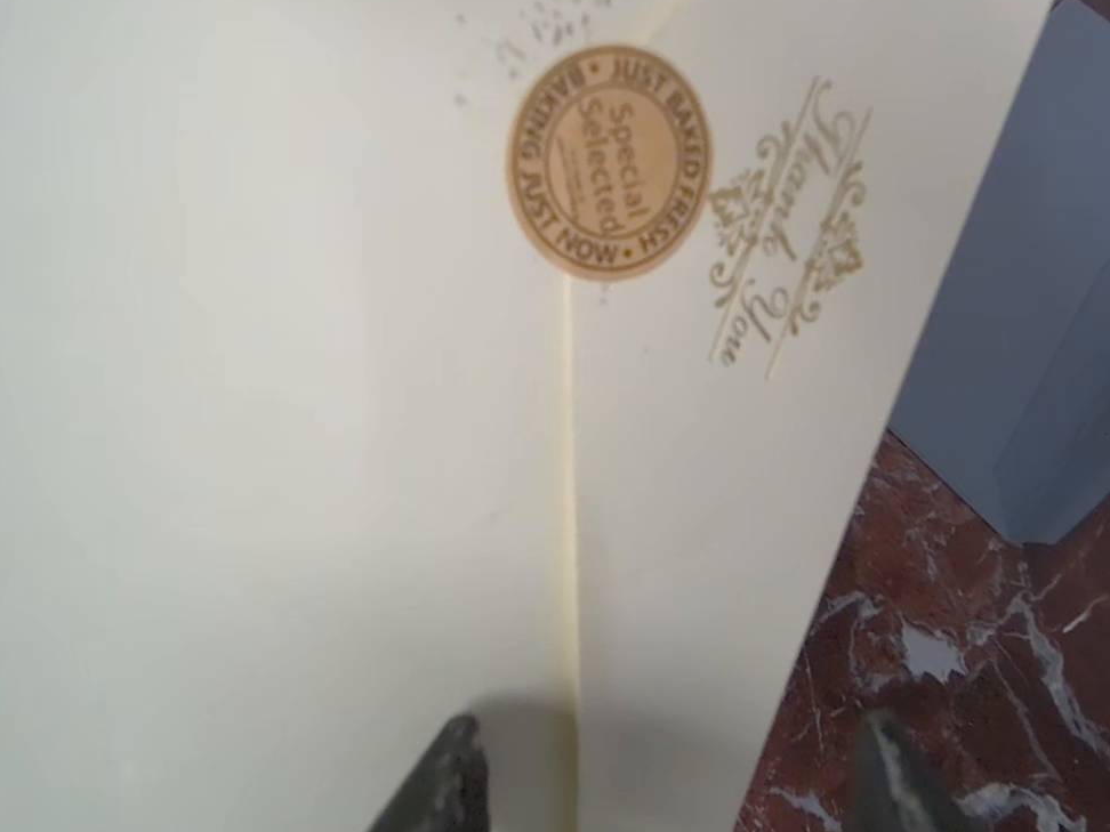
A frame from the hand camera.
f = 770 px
To centre the cream envelope in the frame, would a right or left pan of the camera help? Answer in JSON. Answer: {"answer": "left"}
If this image were split down the middle into two tiles, which tile would hold the cream envelope, left or right? Answer in JSON. Answer: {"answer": "left"}
